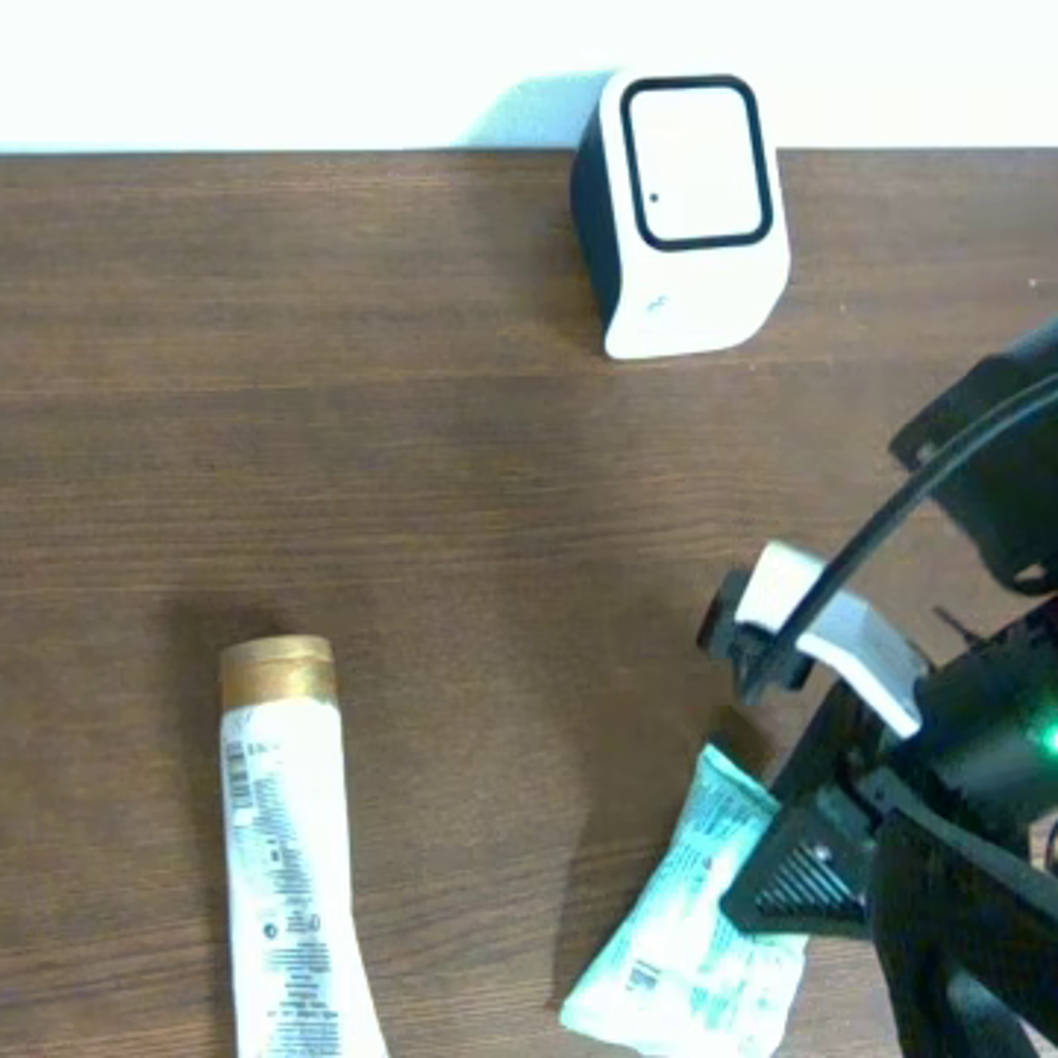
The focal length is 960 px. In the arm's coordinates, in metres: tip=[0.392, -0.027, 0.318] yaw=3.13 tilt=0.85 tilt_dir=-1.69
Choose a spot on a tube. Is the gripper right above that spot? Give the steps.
Tube: at (301, 985)
Going straight down, the gripper lands at: (316, 902)
Offset right in the picture ≈ -0.005 m
Offset up in the picture ≈ -0.029 m
Picture right, in the arm's axes = (cos(yaw), sin(yaw)) = (cos(3.13), sin(3.13)) = (-1.000, 0.012)
Picture up, in the arm's axes = (-sin(yaw), cos(yaw)) = (-0.012, -1.000)
Move = offset right · picture right + offset up · picture up = -0.005 · (-1.000, 0.012) + (-0.029) · (-0.012, -1.000) = (0.005, 0.029) m
Goal = tip + move = (0.392, -0.027) + (0.005, 0.029) = (0.397, 0.002) m
Distance to move = √(0.005² + 0.029²) = 0.029 m
Lined up (within 0.02 m)? 0.029 ≥ 0.02, so no
